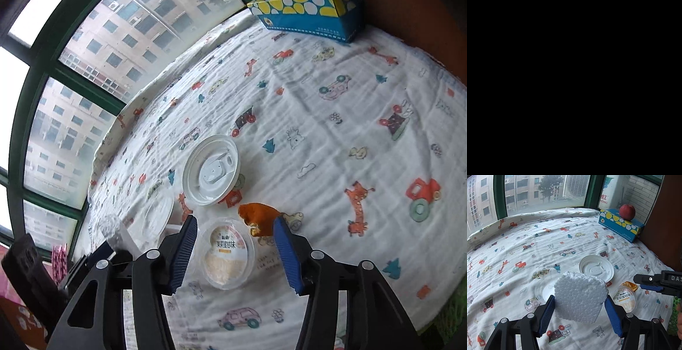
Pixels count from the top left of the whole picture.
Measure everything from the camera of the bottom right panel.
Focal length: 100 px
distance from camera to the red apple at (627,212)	36 centimeters
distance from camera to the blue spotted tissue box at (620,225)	41 centimeters
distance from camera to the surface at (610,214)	42 centimeters
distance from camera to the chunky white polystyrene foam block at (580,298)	10 centimeters
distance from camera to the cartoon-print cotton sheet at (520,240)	33 centimeters
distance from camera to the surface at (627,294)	18 centimeters
